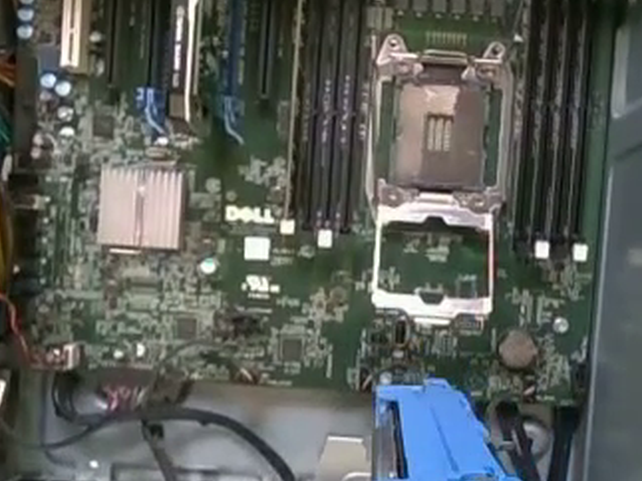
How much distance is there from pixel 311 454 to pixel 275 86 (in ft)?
0.68

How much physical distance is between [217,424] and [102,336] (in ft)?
0.26

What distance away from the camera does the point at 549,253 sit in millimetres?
427

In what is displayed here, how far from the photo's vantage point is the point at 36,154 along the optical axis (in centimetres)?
43.8

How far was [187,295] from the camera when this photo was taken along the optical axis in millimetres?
441

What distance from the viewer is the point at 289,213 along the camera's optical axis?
438mm

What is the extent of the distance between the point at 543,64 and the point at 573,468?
0.23 m

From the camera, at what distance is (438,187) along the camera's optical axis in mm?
435

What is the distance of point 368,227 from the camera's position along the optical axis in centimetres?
43.7

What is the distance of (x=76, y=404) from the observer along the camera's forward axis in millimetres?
452

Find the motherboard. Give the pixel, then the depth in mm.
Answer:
[330, 136], 439 mm

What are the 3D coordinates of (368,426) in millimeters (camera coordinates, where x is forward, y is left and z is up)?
(442, -27, -106)

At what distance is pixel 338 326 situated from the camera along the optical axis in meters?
0.44

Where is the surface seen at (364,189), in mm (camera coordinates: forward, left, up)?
(437, -24, 27)

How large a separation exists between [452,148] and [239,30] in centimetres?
13.1
